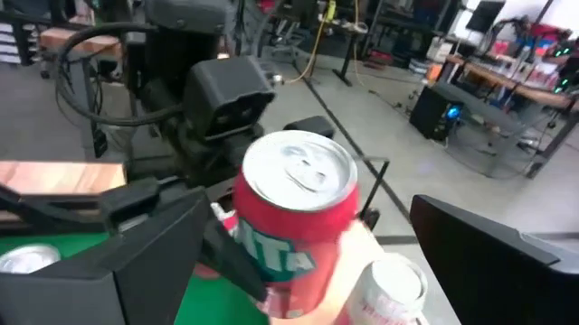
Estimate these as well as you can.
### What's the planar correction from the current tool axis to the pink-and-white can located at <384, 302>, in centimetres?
Right 8.0 cm, then down 16.6 cm.

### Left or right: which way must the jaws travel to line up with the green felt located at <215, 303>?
Left.

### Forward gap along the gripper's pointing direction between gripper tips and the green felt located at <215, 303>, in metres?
0.208 m.

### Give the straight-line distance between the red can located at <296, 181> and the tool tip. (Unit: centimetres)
3.2 cm.

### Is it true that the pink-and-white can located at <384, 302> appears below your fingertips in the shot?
Yes.

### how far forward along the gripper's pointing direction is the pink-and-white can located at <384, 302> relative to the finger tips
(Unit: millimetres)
114 mm.

